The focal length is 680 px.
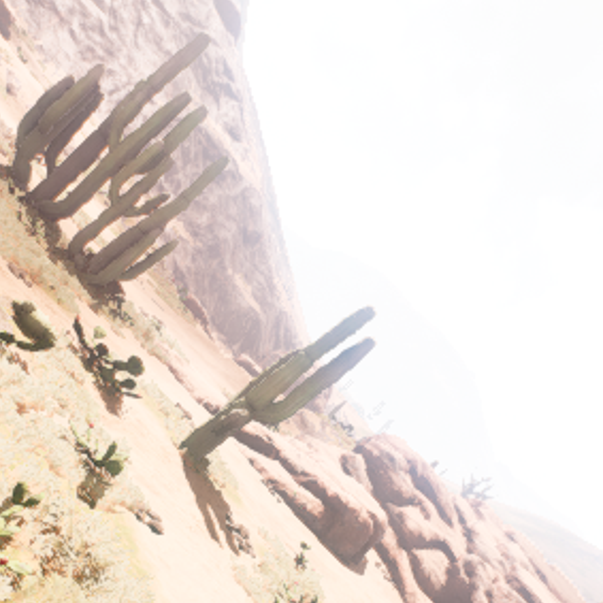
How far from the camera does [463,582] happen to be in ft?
63.0

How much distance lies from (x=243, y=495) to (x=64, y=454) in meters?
6.34

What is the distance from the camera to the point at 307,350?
10.1 m

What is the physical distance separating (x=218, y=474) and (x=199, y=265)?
35.3 meters

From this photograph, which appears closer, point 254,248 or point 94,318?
point 94,318

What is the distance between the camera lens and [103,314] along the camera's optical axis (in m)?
12.8

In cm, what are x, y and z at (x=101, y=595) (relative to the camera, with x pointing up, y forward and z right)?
(-188, 403, -129)

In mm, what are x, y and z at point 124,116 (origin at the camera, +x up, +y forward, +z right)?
(3987, 16303, -4029)

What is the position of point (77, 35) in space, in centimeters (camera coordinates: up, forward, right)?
(1530, 4401, -1349)

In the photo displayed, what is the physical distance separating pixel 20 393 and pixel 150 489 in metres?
2.22

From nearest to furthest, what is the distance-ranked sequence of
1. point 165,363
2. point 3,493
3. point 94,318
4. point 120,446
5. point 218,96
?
1. point 3,493
2. point 120,446
3. point 94,318
4. point 165,363
5. point 218,96

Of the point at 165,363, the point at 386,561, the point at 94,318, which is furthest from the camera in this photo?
the point at 386,561

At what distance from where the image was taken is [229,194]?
51.0 meters

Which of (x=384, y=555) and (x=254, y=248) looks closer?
(x=384, y=555)

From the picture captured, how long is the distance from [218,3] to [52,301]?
192ft

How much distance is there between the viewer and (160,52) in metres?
50.9

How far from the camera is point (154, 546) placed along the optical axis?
238 inches

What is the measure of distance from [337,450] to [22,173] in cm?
1313

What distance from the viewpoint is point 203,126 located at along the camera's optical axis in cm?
5035

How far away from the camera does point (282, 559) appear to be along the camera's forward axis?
32.5ft

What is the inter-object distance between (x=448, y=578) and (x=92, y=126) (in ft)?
107

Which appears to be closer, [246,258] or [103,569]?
[103,569]

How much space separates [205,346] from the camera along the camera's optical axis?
2568 centimetres
